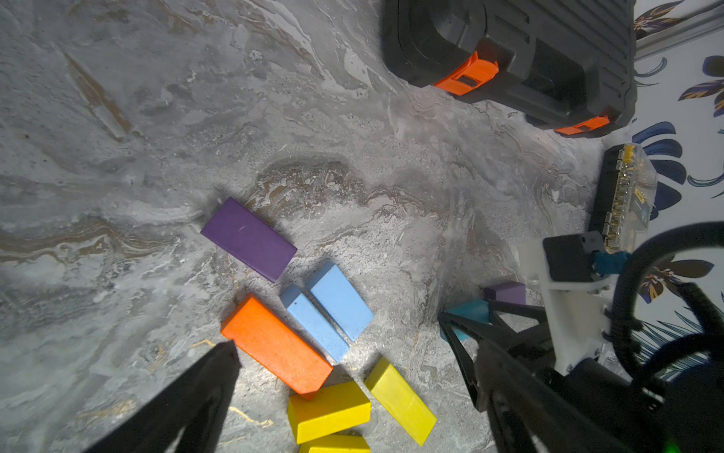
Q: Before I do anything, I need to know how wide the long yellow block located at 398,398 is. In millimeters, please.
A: 29 millimeters
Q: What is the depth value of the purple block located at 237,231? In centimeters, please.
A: 17.4 centimeters
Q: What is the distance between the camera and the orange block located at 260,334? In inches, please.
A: 7.1 inches
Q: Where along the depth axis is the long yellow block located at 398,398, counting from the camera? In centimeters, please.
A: 23.6 centimeters
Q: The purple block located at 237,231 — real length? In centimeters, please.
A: 5.8 centimeters
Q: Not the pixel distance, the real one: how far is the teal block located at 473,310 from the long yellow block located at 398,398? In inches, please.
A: 4.6 inches
